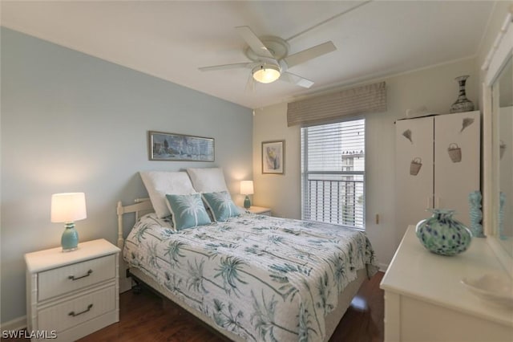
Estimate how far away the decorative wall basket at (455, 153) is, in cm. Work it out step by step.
Edges: (454, 143), (454, 163)
True size ≈ 19.5 cm
Apparent size = 163 − 143 = 20 px
Focal length ≈ 220 px
Distance = focal length × true size / apparent size = 220 × 19.5 / 20 = 214.5 cm
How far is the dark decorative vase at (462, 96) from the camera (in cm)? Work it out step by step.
Edges: (462, 75), (462, 112)
True size ≈ 37.0 cm
Apparent size = 112 − 75 = 37 px
Distance = focal length × true size / apparent size = 220 × 37.0 / 37 = 220.0 cm
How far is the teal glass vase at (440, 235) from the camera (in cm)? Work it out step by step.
Edges: (415, 233), (472, 233)
True size ≈ 28.5 cm
Apparent size = 472 − 415 = 57 px
Distance = focal length × true size / apparent size = 220 × 28.5 / 57 = 110.0 cm
